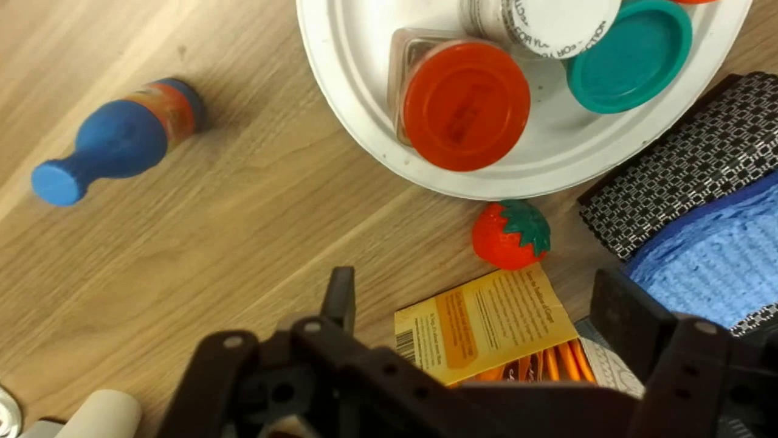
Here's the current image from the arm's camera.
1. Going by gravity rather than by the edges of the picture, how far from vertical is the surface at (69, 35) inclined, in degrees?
90°
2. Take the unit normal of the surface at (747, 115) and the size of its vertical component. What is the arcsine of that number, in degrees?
2°
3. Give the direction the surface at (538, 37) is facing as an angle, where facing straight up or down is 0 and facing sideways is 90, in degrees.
8°
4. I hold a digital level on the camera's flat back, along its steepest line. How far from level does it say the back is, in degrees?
29°
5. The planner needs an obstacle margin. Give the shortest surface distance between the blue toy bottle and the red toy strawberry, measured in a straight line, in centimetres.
16.9 centimetres
